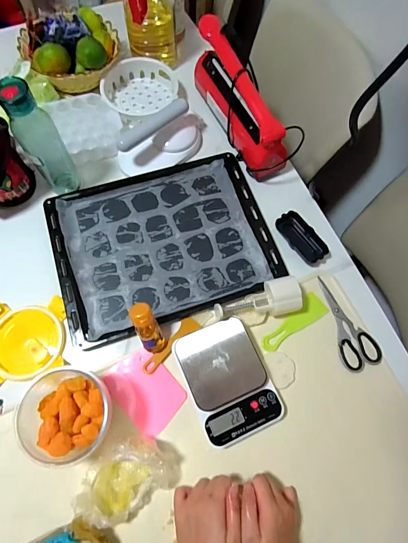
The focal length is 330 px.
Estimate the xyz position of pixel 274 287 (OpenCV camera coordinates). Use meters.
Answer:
(0.116, 0.026, 0.550)

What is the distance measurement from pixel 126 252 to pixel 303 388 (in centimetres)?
39.9

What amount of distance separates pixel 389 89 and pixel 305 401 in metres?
0.720

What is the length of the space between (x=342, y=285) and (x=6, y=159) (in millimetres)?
636

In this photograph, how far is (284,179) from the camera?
692 mm

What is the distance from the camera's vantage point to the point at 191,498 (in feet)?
1.529

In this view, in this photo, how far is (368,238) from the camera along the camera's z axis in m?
0.834

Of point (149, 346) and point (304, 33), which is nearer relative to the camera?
point (149, 346)

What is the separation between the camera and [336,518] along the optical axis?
499mm

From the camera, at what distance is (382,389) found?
0.563m

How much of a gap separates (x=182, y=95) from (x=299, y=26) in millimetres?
318

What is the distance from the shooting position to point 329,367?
1.868 ft

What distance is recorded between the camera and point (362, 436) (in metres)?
0.544

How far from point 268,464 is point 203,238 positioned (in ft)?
1.316

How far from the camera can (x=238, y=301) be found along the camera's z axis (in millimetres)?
589

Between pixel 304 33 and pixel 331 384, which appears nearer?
pixel 331 384

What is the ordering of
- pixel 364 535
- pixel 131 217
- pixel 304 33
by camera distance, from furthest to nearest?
pixel 304 33 → pixel 131 217 → pixel 364 535

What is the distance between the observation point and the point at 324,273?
0.629 metres

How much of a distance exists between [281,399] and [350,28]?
2.545 ft

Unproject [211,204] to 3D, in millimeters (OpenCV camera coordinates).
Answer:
(14, -134, 667)

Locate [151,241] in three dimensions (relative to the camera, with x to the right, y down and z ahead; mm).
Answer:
(-101, -58, 638)

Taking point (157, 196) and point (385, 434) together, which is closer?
point (385, 434)

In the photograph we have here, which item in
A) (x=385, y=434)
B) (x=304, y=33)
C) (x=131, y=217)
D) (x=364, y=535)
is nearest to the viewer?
(x=364, y=535)
